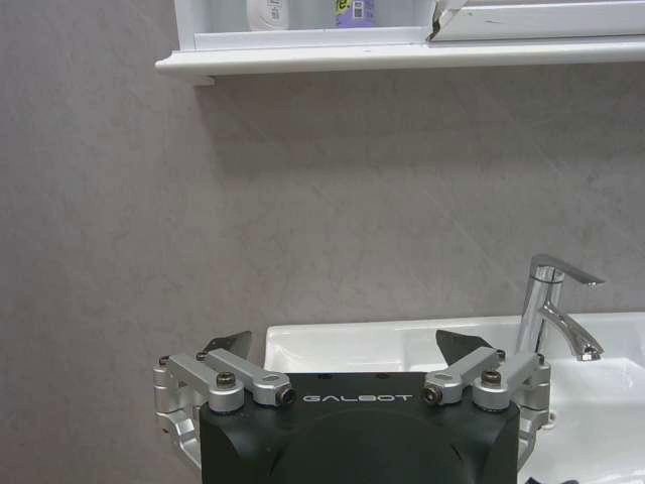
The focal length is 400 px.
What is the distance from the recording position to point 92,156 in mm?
565

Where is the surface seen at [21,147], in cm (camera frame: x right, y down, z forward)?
(-42.9, -14.2, 56.1)

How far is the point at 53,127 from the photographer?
553 millimetres

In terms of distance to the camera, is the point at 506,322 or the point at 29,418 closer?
the point at 506,322

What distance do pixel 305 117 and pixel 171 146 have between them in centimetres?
19.4

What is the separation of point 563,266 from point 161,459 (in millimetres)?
740

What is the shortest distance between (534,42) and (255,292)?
1.608ft

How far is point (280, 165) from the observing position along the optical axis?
0.570 meters

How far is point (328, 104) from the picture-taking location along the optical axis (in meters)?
0.547

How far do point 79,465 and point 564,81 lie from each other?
1.023m

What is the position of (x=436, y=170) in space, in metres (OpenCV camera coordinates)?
(0.164, -0.111, 0.576)

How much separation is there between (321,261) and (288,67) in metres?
0.286

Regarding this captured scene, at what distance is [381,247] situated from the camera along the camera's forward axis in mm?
608

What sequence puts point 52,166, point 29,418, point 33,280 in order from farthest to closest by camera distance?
point 29,418 > point 33,280 > point 52,166

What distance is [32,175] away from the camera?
572mm

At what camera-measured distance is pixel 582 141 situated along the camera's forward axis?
567 millimetres

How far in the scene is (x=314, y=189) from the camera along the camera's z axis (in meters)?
0.580

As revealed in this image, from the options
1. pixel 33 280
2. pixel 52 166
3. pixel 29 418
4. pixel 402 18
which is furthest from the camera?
pixel 29 418

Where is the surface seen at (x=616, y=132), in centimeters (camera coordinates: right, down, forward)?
(42.0, -16.5, 56.4)

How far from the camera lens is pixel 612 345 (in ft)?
2.063

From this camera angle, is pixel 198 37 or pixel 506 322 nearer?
pixel 198 37

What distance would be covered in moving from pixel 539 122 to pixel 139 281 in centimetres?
64.0

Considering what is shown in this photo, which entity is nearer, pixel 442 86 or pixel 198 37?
pixel 198 37
